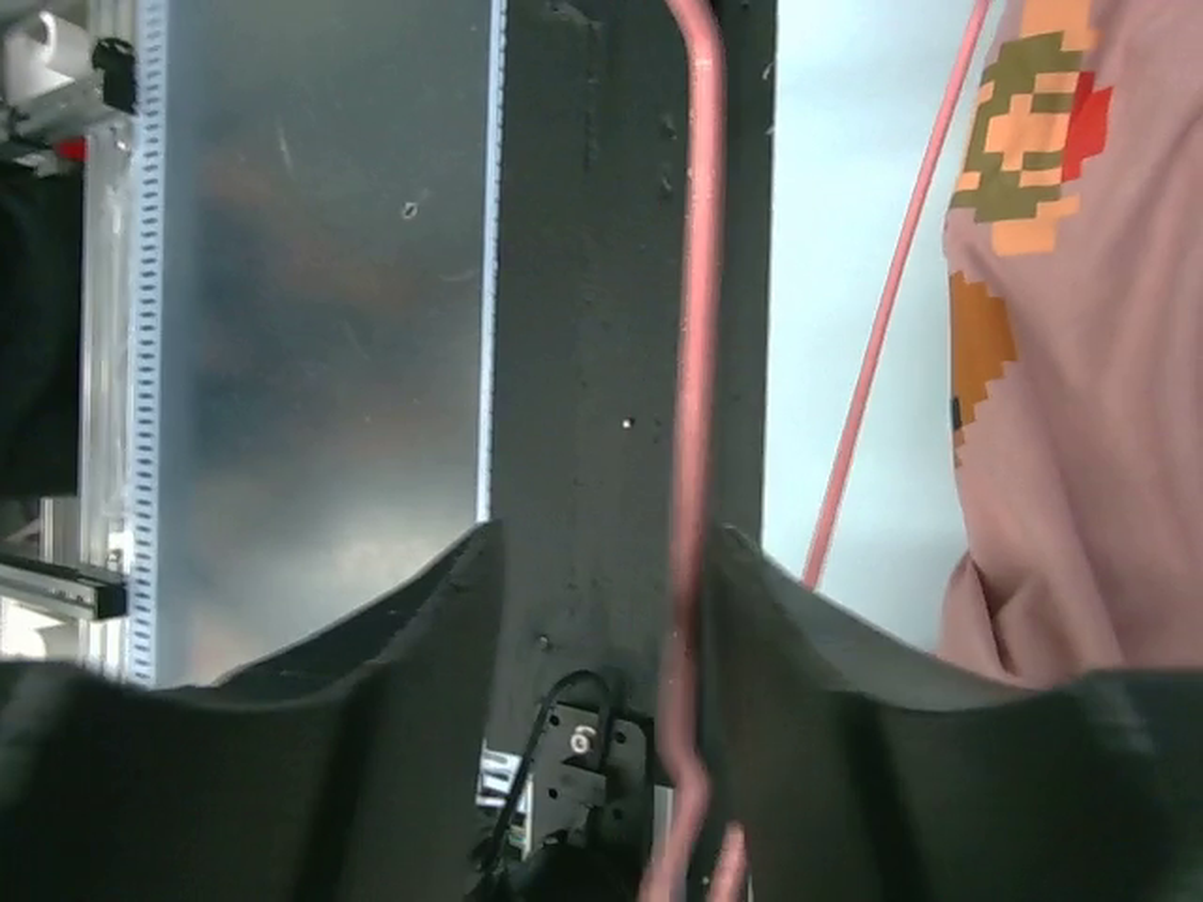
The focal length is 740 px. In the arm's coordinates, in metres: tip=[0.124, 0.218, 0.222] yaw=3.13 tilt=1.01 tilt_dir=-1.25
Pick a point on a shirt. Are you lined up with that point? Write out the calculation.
Shirt: at (1109, 414)
Where the gripper would land if it went straight down: (823, 506)
Offset right in the picture ≈ 0.109 m
Offset up in the picture ≈ 0.035 m
Picture right, in the arm's axes = (cos(yaw), sin(yaw)) = (cos(3.13), sin(3.13)) = (-1.000, 0.012)
Picture up, in the arm's axes = (-sin(yaw), cos(yaw)) = (-0.012, -1.000)
Move = offset right × picture right + offset up × picture up = 0.109 × (-1.000, 0.012) + 0.035 × (-0.012, -1.000) = (-0.109, -0.034) m
Target = tip + move = (0.124, 0.218) + (-0.109, -0.034) = (0.015, 0.184) m
Length of the move = √((-0.109)² + (-0.034)²) = 0.114 m
Lined up (within 0.02 m)? 0.114 ≥ 0.02, so no
